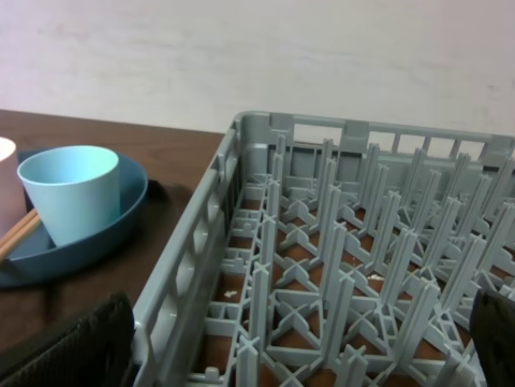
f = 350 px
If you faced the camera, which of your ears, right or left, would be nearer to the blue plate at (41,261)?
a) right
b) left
a
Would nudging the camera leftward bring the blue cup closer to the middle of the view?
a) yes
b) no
a
